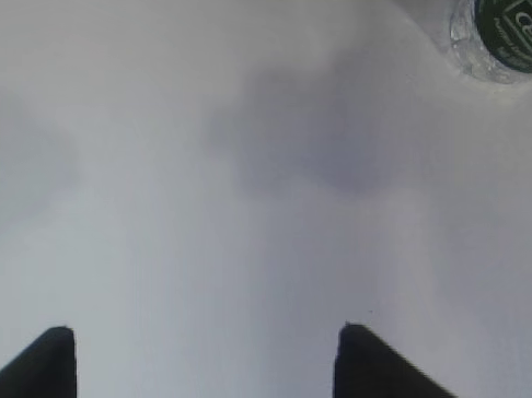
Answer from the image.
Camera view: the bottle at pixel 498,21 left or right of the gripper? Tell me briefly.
Relative to the end effector, the bottle at pixel 498,21 falls on the right.

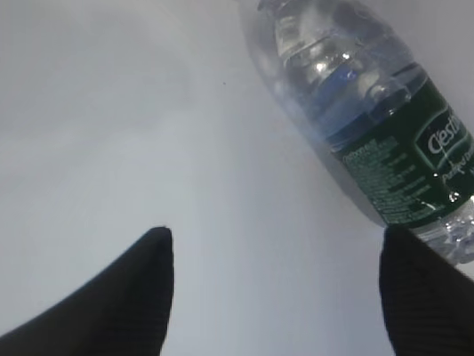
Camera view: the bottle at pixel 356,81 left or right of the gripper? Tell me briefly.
Relative to the end effector, the bottle at pixel 356,81 falls on the right.

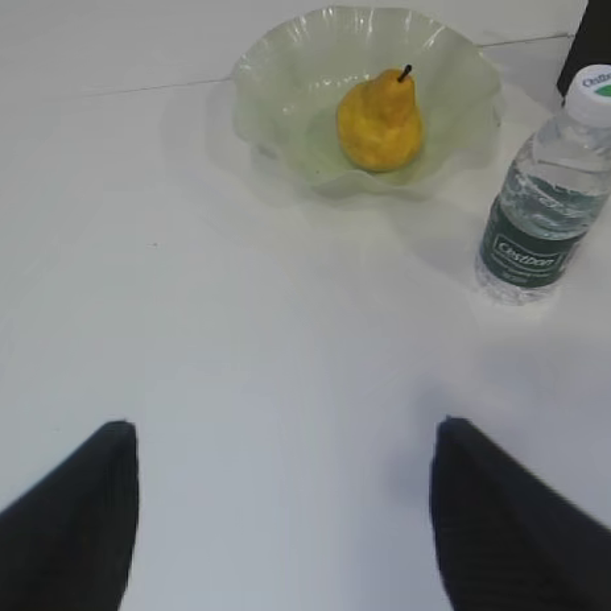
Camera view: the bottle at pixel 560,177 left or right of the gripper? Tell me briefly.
Relative to the end effector, the bottle at pixel 560,177 falls on the right.

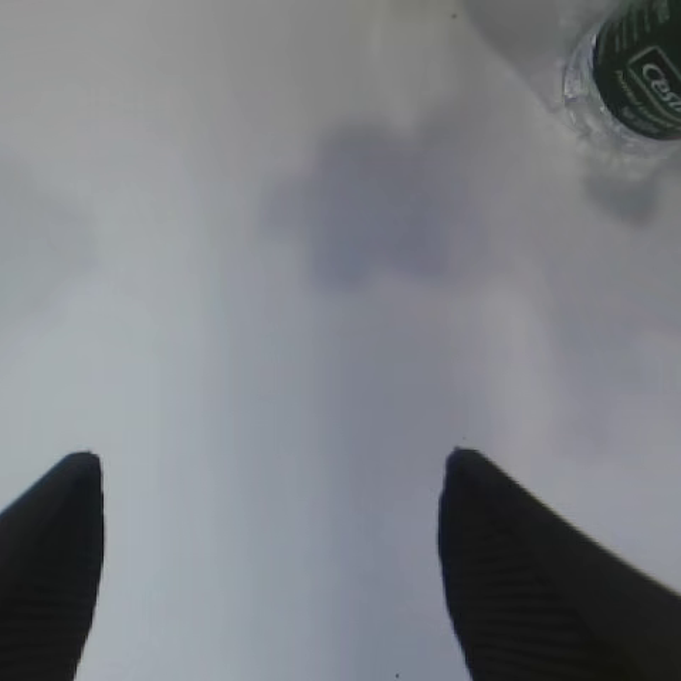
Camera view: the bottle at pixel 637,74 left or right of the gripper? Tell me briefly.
Relative to the end effector, the bottle at pixel 637,74 falls on the right.

